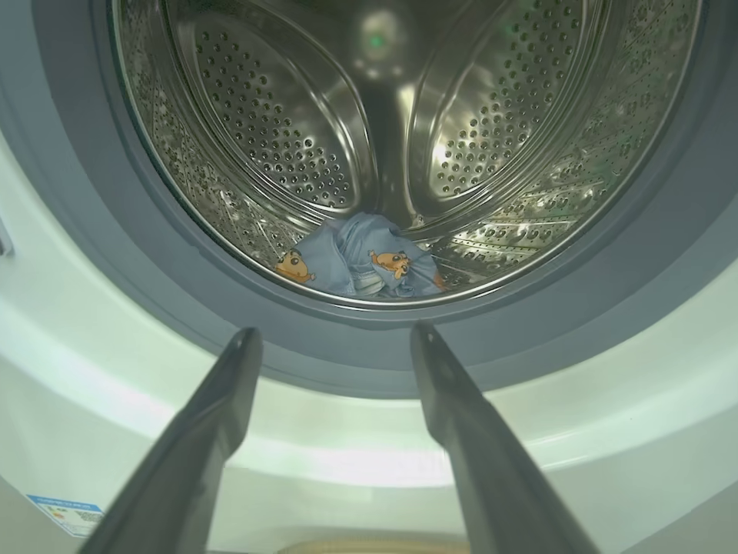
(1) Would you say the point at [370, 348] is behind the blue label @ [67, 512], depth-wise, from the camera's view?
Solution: no
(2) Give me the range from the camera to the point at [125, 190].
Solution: 0.163 m
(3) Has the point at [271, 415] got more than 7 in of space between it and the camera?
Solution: yes
